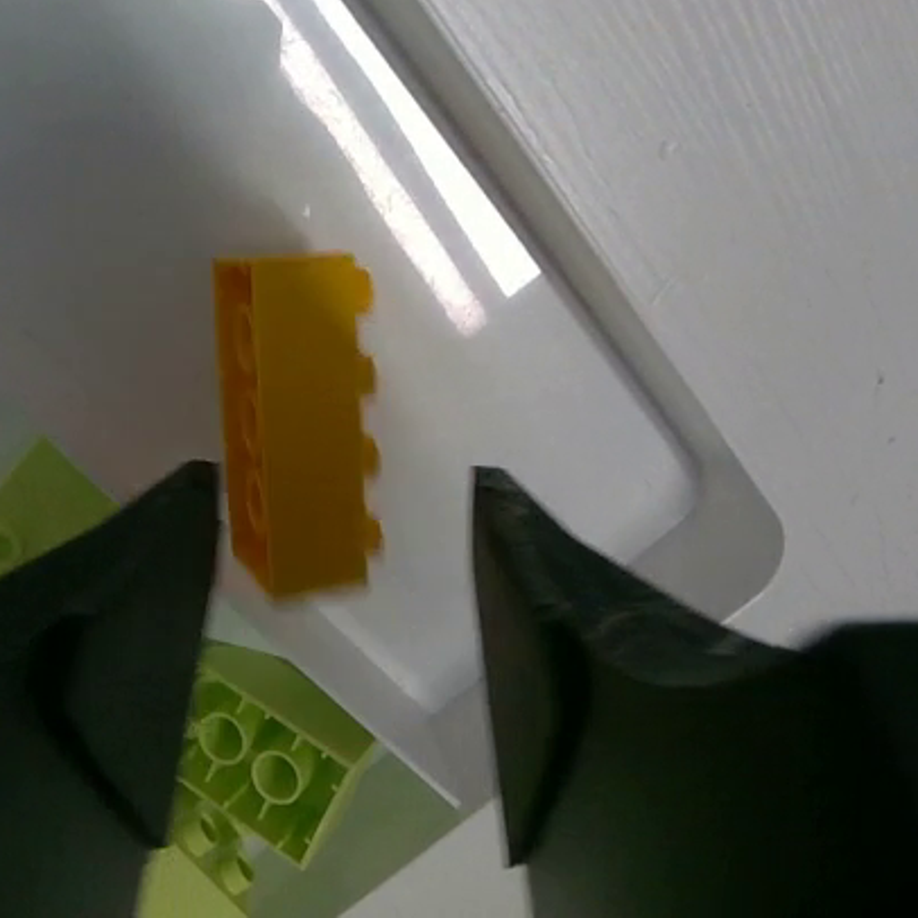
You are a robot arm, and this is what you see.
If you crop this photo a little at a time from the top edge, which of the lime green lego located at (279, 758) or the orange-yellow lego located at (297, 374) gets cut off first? The orange-yellow lego.
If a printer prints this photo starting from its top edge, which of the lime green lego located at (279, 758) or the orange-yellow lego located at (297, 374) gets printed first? The orange-yellow lego.
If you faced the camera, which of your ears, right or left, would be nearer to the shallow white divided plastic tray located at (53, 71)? Right.
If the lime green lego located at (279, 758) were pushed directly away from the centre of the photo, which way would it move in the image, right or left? Left.
